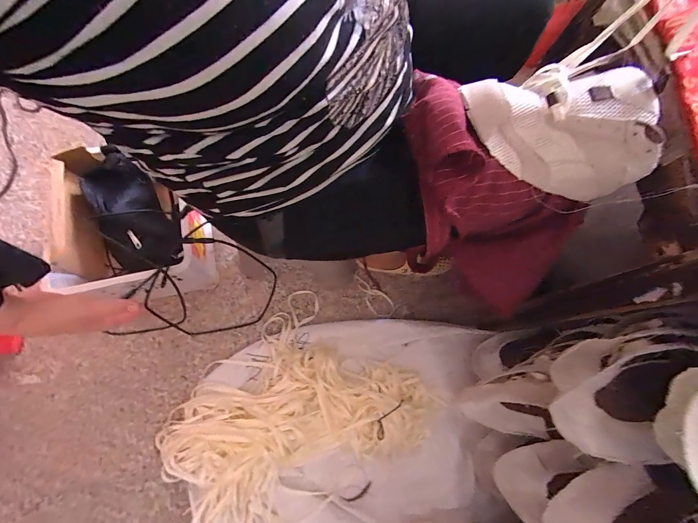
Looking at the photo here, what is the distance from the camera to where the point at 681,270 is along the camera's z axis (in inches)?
12.20

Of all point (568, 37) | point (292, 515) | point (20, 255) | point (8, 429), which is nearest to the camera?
point (20, 255)

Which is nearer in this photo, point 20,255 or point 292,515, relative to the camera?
point 20,255

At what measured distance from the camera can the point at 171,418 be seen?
1.884ft

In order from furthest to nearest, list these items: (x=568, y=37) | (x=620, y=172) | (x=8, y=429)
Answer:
(x=8, y=429), (x=568, y=37), (x=620, y=172)

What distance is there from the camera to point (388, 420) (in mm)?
558

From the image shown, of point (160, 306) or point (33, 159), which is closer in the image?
point (160, 306)

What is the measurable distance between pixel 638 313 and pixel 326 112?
0.483 m

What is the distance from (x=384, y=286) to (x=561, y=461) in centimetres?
42.7

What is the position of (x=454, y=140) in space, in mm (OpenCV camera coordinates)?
(93, -107, 261)

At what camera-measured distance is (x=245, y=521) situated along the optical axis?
0.510 meters

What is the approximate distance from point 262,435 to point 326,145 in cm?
50.8

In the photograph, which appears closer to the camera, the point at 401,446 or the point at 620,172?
the point at 620,172

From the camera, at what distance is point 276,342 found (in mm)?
616

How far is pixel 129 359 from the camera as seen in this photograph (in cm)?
61.1

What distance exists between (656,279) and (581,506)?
0.977 feet

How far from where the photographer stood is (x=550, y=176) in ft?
1.014

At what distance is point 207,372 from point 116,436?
7.68 inches

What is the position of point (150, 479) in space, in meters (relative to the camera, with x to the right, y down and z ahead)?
(-0.370, 0.406, 0.549)

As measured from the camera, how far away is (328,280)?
67.9 centimetres

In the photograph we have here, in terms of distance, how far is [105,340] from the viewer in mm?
619

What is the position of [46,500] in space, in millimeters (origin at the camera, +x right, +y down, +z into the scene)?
(-545, 432, 532)

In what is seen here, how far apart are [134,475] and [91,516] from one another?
0.276 feet
